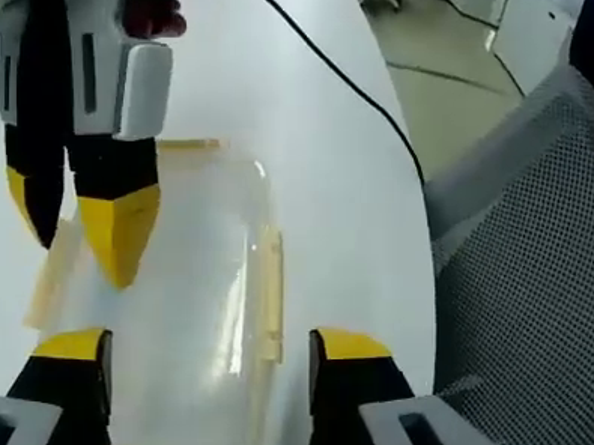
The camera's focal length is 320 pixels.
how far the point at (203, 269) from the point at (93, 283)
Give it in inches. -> Approx. 3.3 in
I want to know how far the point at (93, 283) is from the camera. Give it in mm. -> Approx. 194 mm
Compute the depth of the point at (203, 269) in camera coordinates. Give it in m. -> Approx. 0.212 m
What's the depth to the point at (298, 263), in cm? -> Approx. 22.3 cm
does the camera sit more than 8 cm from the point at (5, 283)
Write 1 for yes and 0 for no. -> 1
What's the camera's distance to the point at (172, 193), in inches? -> Approx. 9.4 in
